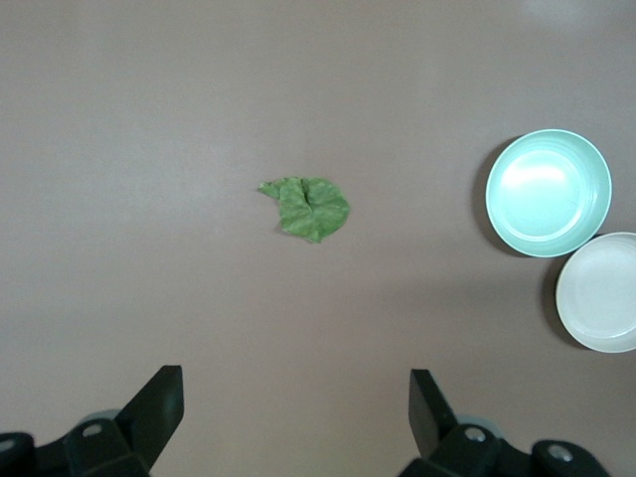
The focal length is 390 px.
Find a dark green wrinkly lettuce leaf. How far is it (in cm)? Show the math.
Pixel: (309, 207)
Endpoints: (291, 176), (327, 236)
Size in pixels = √((327 - 291)² + (236 - 176)²) = 70 px
Real size ≈ 11.0 cm
Distance from the camera = focal length × real size / size in pixels = 390 × 11.0 / 70 = 61.3 cm
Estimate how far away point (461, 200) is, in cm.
62.0
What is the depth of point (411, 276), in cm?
63.3
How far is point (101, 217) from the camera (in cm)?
61.6
